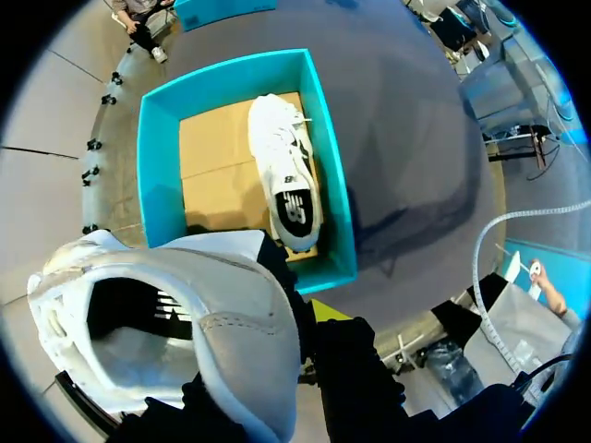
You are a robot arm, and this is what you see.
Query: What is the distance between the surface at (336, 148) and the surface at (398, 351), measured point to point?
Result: 1838 mm
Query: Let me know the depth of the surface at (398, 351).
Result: 1297 mm from the camera.
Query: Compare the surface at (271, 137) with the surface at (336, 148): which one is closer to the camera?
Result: That would be the surface at (336, 148).
